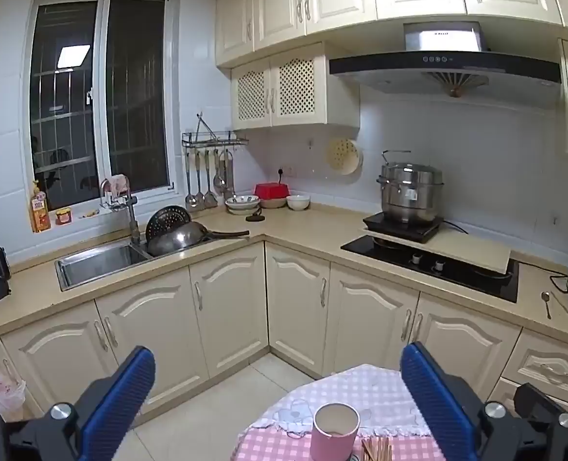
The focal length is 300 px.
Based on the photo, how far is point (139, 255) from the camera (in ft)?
4.31

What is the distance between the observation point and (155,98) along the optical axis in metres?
1.58

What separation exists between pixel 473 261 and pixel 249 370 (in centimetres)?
131.2

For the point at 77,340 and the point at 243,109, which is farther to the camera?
the point at 243,109

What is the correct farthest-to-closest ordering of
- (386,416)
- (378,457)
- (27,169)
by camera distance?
(27,169), (386,416), (378,457)

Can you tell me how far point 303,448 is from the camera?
46.3 cm

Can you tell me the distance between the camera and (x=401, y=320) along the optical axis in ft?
3.43

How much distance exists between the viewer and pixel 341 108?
1.45m

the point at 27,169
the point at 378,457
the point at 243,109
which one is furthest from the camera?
the point at 243,109

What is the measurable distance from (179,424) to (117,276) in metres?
0.80

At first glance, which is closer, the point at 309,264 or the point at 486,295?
the point at 486,295

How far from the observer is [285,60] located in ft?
4.81

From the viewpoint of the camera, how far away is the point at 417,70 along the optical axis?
34.40 inches

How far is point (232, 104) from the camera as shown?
1859 millimetres

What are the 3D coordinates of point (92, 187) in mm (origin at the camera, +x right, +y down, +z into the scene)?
(-1087, -277, 1446)

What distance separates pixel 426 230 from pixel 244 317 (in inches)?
39.32

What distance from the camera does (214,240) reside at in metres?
1.39

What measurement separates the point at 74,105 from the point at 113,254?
891 millimetres

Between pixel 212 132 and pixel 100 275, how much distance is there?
1.16 m

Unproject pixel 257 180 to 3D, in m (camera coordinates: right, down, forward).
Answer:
(-0.188, -0.367, 2.153)

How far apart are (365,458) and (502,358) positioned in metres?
0.68

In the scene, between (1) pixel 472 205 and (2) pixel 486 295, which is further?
(1) pixel 472 205

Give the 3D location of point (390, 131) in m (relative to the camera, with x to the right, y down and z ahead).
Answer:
(0.572, -0.545, 1.491)
